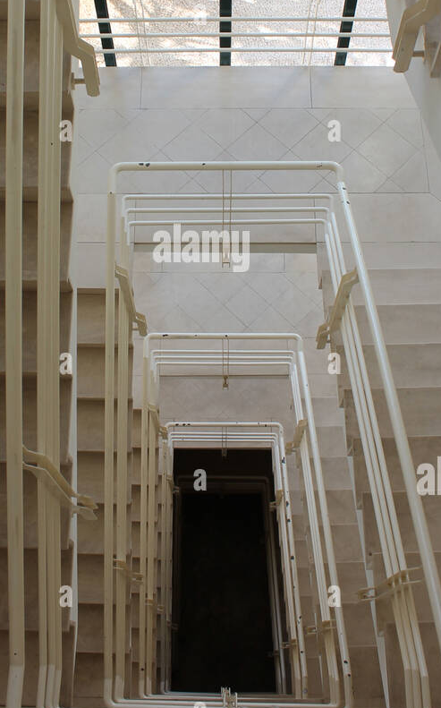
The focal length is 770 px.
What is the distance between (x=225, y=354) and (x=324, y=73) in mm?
2520

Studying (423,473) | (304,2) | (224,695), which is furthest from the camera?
(304,2)

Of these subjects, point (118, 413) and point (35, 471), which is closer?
point (35, 471)

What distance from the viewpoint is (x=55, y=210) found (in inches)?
65.4

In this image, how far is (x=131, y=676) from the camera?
378 centimetres

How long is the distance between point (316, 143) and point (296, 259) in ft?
3.16

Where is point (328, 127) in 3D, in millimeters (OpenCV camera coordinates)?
(862, -1805, 5994)

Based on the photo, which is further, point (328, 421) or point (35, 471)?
point (328, 421)

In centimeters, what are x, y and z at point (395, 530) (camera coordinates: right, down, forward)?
(48, 48, 216)

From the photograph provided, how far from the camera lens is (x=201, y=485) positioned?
27.3 feet

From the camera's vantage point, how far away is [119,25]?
5.77m

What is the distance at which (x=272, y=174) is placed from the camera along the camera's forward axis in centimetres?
588

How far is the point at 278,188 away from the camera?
228 inches

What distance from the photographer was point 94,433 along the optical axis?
142 inches

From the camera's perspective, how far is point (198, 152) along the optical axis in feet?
19.3

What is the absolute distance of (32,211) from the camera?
8.30ft

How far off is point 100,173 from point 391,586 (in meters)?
4.40

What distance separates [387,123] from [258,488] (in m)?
4.45

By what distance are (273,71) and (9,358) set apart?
5418 millimetres

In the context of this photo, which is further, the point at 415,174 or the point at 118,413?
the point at 415,174

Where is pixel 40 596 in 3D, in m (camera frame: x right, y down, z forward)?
(-0.37, 0.49, 1.59)

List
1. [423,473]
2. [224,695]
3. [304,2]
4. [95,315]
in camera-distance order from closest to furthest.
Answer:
[224,695]
[423,473]
[95,315]
[304,2]

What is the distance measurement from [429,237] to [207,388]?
216 cm
